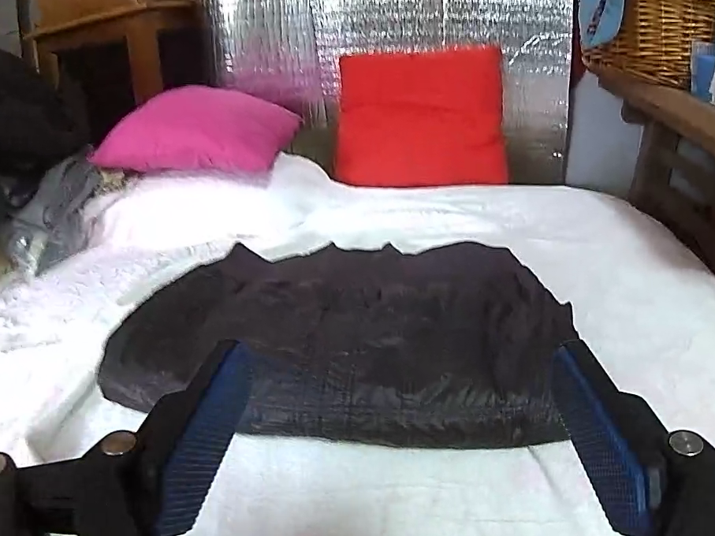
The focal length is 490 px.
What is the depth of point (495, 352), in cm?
46.7
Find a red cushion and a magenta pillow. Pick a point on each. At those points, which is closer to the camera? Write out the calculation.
Red cushion: at (420, 117), depth ≈ 111.1 cm
Magenta pillow: at (188, 128), depth ≈ 87.1 cm
Compare the depths: 87.1 < 111.1
Closer: magenta pillow
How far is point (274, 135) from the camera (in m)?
0.978
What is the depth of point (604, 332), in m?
0.554
